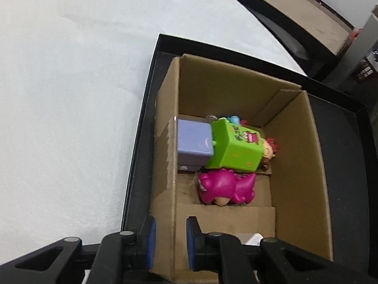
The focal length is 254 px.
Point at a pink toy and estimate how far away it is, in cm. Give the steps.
Location: (225, 185)
Opposite edges: (225, 204), (227, 169)
Size in the image = √((227 − 225)² + (204 − 169)²) = 35 px
Real size ≈ 3.7 cm
Depth = focal length × real size ÷ size in the image = 254 × 3.7 ÷ 35 = 26.9 cm
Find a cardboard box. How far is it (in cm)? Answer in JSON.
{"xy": [288, 139], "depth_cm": 26.8}
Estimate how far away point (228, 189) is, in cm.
24.8
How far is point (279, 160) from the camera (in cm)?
28.0
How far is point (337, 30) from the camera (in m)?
0.602
